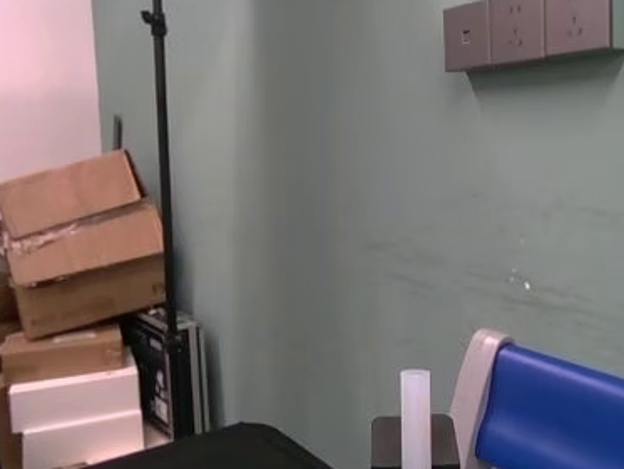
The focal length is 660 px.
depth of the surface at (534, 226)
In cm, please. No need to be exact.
Approximately 82 cm.
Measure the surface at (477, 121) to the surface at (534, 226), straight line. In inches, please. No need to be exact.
Approximately 7 in.
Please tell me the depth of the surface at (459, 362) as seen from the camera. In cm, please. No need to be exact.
Approximately 97 cm.
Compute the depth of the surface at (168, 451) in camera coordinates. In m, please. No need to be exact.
Approximately 0.86 m.
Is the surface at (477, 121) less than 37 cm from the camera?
No.
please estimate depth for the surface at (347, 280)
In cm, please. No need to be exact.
Approximately 121 cm.
